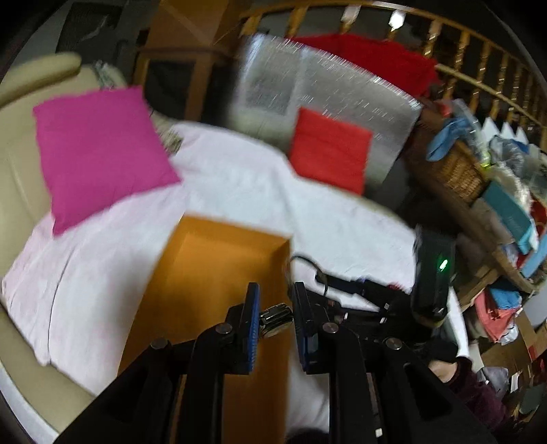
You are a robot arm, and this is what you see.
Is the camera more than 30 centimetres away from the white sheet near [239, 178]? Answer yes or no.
Yes.

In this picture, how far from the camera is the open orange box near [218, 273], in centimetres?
Looks like 34.7 centimetres.

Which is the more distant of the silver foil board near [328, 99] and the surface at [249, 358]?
The silver foil board near [328, 99] is the more distant one.

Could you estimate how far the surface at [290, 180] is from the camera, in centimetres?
Looks like 71.0 centimetres.

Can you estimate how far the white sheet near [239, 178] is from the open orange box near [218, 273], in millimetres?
I get 382 millimetres.

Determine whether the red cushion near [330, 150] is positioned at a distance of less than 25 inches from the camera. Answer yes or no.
No.

